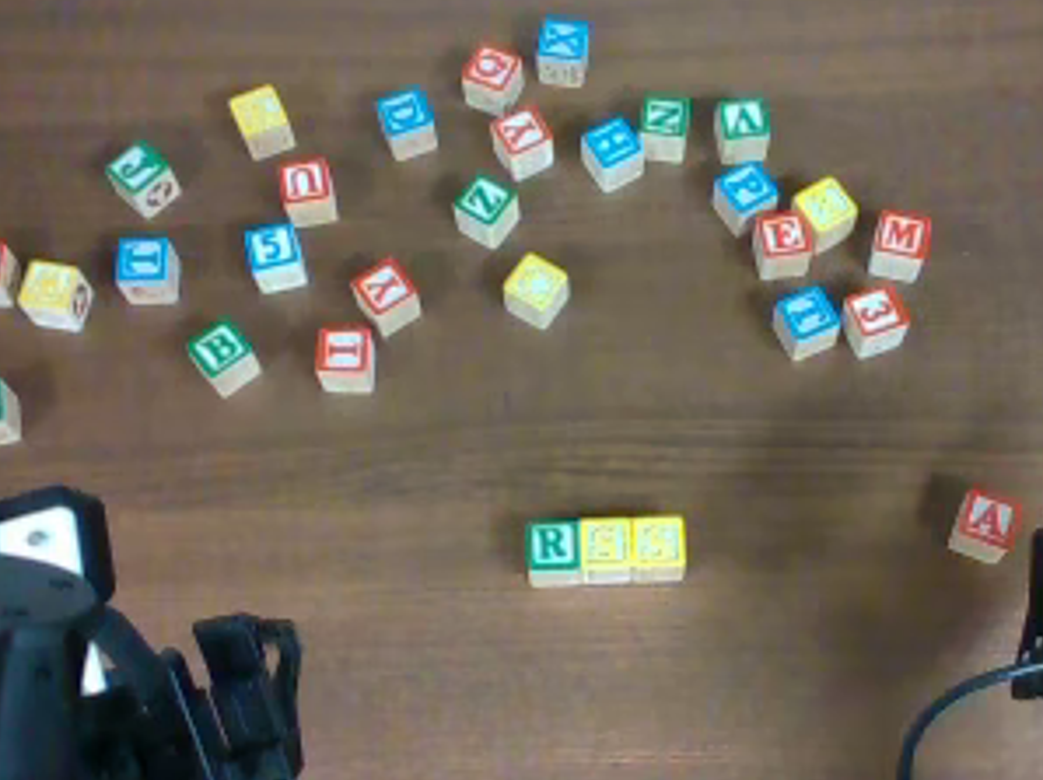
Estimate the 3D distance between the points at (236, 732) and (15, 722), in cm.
13.3
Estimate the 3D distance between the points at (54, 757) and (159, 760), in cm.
9.5
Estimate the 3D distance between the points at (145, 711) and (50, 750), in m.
0.09
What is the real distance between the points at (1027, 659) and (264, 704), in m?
0.37
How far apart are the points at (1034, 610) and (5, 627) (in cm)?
49.1
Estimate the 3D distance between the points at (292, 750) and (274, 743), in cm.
0.7
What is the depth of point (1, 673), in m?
0.44
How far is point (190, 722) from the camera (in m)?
0.56
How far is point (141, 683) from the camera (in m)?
0.56
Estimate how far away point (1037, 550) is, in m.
0.76
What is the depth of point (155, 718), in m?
0.56
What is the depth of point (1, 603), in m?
0.45
